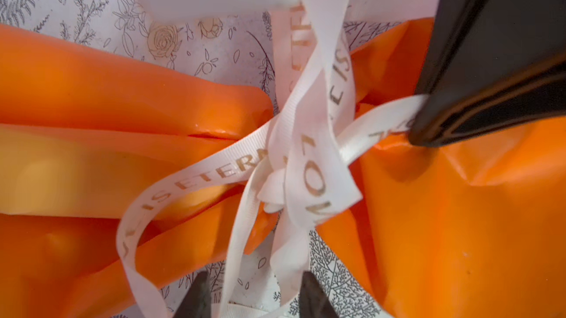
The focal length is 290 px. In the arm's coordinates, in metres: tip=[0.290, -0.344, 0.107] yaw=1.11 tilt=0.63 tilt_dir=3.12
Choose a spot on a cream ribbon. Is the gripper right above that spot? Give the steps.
Cream ribbon: at (307, 161)
Spot straight below the gripper: (298, 217)
Offset right in the image ≈ 0.019 m
Offset up in the image ≈ 0.038 m
Image right, in the arm's axes = (cos(yaw), sin(yaw)) = (cos(1.11), sin(1.11)) = (0.445, 0.896)
Image up, in the arm's axes = (-sin(yaw), cos(yaw)) = (-0.896, 0.445)
Move = offset right * image right + offset up * image up = 0.019 * (0.445, 0.896) + 0.038 * (-0.896, 0.445) = (-0.026, 0.034) m
Goal = tip + move = (0.290, -0.344) + (-0.026, 0.034) = (0.264, -0.310) m
Length of the move = sqrt((-0.026)^2 + 0.034^2) = 0.043 m
Lined up (within 0.02 m)? 0.043 >= 0.02, so no
